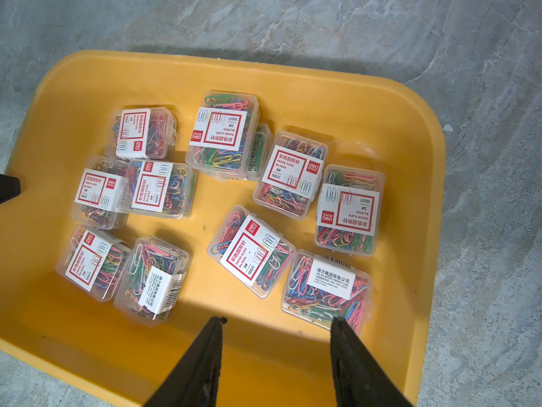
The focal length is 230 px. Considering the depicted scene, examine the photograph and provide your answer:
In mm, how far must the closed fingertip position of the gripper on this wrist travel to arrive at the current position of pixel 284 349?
146

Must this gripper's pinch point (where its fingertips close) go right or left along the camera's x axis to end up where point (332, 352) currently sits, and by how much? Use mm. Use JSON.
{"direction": "right", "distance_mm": 24}

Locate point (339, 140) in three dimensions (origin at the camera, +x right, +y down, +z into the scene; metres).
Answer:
(0.069, -0.058, 0.226)

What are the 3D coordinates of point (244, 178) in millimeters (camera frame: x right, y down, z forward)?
(-26, -24, 230)

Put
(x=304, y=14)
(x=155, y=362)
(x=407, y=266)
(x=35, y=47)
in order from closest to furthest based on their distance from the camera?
(x=407, y=266)
(x=155, y=362)
(x=304, y=14)
(x=35, y=47)

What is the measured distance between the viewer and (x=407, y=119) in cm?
17.0

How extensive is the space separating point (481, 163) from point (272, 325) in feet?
0.795

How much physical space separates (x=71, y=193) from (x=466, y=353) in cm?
42.5

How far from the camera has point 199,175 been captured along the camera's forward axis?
25.4cm

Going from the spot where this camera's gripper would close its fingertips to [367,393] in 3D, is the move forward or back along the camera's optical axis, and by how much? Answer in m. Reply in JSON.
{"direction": "back", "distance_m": 0.035}

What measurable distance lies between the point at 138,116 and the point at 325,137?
0.203 m

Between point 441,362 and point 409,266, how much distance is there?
102mm

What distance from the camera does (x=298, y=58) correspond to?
0.255 m

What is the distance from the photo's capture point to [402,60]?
0.235 metres

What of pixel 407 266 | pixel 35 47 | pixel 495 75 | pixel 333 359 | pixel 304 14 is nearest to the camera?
pixel 333 359

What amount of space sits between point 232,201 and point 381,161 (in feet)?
0.504

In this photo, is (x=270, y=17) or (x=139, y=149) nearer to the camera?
(x=139, y=149)

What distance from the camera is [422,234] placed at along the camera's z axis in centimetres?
15.2

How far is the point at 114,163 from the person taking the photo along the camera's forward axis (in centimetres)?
26.2

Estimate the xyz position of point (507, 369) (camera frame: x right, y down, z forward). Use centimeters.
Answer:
(19.4, 12.7, 18.7)

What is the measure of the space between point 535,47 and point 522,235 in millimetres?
171

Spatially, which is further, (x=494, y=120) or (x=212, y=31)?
(x=212, y=31)

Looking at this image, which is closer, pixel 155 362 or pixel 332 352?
pixel 332 352

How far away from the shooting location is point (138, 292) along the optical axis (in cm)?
22.9

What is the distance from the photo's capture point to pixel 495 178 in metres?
0.206

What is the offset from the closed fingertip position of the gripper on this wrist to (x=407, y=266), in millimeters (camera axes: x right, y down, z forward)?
(97, -7, 70)

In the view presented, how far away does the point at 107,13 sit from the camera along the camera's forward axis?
31.0 cm
